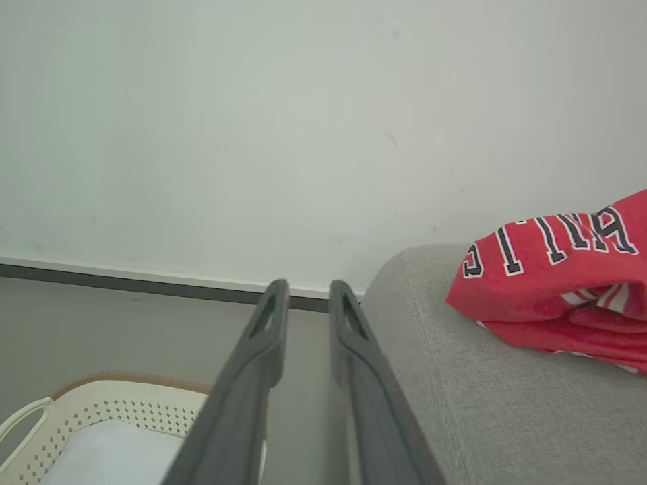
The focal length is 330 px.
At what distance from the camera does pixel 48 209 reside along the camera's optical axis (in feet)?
2.37

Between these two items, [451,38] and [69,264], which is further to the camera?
[69,264]

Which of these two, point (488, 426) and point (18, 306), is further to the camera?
point (18, 306)

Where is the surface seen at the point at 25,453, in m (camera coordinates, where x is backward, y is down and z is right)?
(-0.350, 0.254, -0.360)

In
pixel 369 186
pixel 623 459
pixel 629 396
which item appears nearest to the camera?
pixel 623 459

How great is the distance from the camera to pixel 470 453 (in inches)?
8.52

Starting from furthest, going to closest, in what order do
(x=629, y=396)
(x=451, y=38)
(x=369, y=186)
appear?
1. (x=369, y=186)
2. (x=451, y=38)
3. (x=629, y=396)

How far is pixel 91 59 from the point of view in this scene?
0.58 m

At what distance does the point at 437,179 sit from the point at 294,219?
29.8cm

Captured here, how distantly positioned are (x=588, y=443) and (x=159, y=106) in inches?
29.20

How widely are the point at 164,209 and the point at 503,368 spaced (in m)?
0.69

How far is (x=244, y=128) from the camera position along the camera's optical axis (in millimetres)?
630

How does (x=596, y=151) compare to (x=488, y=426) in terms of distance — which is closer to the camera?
(x=488, y=426)

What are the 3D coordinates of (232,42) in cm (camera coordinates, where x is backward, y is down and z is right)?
(-56.8, -33.5, -15.3)

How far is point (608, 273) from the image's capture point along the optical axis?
0.21 meters

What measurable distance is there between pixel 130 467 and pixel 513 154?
80.8cm

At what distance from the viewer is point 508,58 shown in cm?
55.9

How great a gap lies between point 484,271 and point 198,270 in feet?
2.21

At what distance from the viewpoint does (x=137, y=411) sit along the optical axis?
0.46 meters

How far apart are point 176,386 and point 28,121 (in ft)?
2.03

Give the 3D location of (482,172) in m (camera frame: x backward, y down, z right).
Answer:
(-0.645, -0.134, 0.303)

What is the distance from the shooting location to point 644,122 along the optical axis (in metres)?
0.58

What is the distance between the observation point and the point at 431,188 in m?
0.67
